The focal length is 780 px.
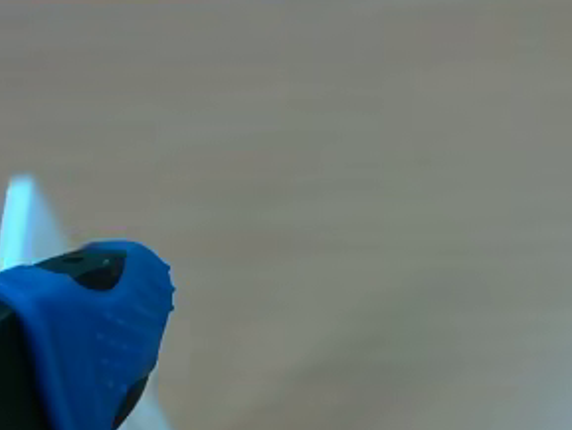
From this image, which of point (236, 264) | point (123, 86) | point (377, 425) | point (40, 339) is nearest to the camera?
point (40, 339)

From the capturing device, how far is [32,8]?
575 millimetres

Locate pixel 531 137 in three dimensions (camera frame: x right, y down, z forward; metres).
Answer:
(0.131, -0.042, 0.405)

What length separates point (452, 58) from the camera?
0.46m

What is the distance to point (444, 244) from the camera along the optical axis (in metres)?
0.36

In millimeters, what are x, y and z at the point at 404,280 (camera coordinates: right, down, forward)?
(55, 30, 352)

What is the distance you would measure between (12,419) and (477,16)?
453mm

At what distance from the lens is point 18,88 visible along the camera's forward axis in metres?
0.51

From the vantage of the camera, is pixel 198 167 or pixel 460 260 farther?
pixel 198 167

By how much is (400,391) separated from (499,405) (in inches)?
1.59

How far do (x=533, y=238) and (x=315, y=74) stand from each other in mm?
179

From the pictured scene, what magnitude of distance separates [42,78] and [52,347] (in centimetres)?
44.7

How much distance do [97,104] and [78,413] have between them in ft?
1.33

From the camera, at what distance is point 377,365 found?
0.32m

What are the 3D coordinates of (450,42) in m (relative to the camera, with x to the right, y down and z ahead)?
(0.101, -0.106, 0.474)

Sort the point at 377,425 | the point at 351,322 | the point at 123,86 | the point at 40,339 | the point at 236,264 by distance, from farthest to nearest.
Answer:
the point at 123,86
the point at 236,264
the point at 351,322
the point at 377,425
the point at 40,339

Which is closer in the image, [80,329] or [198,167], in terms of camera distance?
[80,329]

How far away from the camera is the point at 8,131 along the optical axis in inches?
18.82

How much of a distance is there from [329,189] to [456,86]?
106 millimetres

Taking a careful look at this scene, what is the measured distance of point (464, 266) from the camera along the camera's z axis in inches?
13.85

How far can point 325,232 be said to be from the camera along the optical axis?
0.38 meters

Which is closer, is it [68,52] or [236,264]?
[236,264]

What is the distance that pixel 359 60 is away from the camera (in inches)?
18.69
